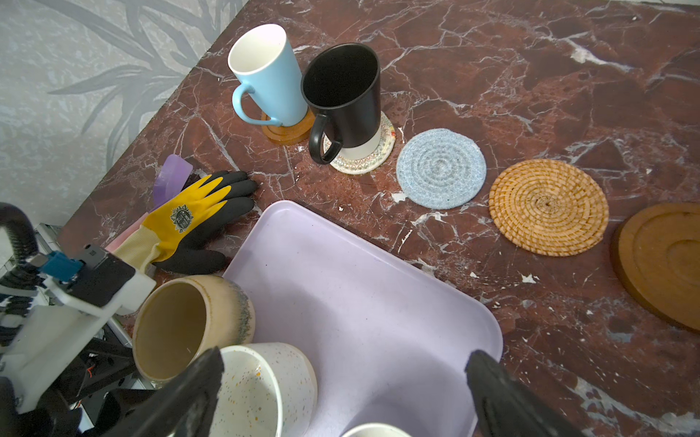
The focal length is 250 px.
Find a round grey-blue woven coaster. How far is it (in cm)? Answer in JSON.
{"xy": [441, 166], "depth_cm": 31.0}
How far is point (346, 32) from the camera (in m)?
0.459
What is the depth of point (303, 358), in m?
0.246
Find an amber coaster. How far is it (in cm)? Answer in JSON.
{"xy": [285, 135], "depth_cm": 39.2}
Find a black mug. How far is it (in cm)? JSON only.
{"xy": [341, 90], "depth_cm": 32.1}
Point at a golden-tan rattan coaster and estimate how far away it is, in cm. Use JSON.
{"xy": [548, 204], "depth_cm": 26.5}
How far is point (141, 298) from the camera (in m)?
0.193
